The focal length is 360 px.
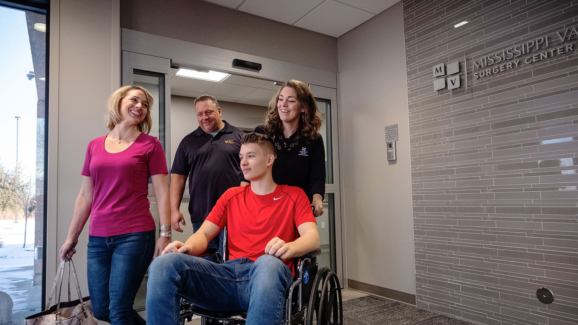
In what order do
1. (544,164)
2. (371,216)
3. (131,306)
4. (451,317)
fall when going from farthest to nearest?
1. (371,216)
2. (451,317)
3. (544,164)
4. (131,306)

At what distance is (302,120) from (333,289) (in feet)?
3.09

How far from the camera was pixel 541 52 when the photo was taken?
235cm

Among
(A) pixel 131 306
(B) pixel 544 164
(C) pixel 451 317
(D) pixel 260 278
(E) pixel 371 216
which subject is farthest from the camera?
(E) pixel 371 216

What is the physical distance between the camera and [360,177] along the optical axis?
3773mm

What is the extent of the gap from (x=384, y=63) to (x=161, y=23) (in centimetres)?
211

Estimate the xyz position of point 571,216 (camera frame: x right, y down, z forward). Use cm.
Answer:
(173, 33, 220)

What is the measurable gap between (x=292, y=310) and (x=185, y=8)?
9.17ft

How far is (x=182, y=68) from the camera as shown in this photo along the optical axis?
3252 millimetres

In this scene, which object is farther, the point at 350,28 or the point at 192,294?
the point at 350,28

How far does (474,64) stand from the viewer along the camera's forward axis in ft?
9.02

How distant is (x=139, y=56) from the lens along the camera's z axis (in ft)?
9.50

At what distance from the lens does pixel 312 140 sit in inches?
79.7

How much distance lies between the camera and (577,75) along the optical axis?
7.20 ft

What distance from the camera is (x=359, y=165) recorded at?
12.4 ft

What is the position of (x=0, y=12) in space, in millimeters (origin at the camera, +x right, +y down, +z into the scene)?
(-2008, -1045, 2490)

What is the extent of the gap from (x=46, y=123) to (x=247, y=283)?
207cm

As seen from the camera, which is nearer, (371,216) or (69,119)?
(69,119)

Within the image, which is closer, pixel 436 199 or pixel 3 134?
pixel 3 134

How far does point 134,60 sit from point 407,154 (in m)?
2.46

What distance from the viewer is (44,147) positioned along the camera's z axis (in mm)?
2537

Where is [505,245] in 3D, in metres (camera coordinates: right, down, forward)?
(1.52, 0.58, 2.51)

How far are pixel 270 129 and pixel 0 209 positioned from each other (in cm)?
192
